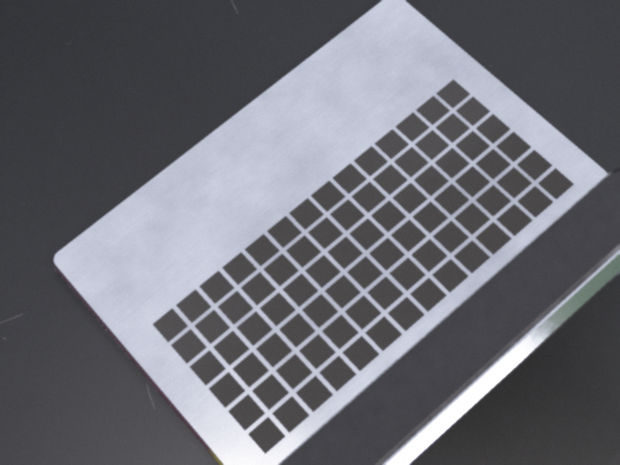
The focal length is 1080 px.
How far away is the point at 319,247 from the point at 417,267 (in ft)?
0.211

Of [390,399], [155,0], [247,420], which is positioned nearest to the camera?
[390,399]

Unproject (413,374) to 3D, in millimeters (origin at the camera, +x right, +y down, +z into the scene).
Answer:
(55, 76, 580)

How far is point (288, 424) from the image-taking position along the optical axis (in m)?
0.648

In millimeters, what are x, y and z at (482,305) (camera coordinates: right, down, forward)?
(98, 41, 610)

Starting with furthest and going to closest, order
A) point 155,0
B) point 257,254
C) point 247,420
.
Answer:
point 155,0, point 257,254, point 247,420

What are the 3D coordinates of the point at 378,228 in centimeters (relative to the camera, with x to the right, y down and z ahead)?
(4.4, -0.3, 69.9)

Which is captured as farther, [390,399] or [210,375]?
[210,375]

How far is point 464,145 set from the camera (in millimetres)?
719

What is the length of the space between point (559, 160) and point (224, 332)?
246 mm

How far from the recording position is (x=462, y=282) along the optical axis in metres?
0.679

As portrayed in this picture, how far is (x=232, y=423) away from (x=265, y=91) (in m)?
0.235

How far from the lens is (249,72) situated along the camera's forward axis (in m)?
0.772

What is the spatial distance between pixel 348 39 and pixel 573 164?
0.594 ft

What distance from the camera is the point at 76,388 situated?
2.236 feet

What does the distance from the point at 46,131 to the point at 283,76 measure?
172 millimetres

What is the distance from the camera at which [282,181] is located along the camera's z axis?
28.31 inches

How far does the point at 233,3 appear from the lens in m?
0.799

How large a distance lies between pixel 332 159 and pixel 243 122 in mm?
68

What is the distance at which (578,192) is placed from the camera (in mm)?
699

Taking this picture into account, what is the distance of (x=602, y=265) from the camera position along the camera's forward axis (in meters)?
0.490

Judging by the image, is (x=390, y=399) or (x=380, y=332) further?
(x=380, y=332)

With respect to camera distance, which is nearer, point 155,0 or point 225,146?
point 225,146
